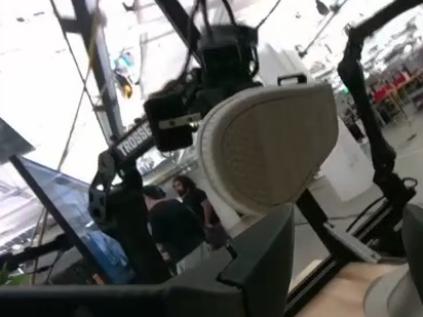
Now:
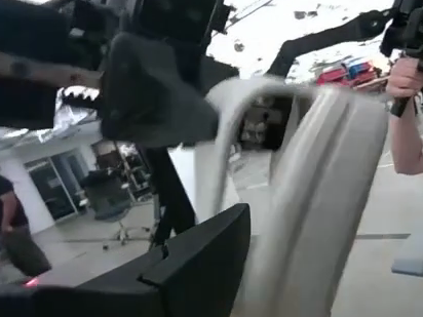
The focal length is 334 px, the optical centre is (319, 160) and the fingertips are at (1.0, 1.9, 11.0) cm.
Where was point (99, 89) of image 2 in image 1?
[200, 121]
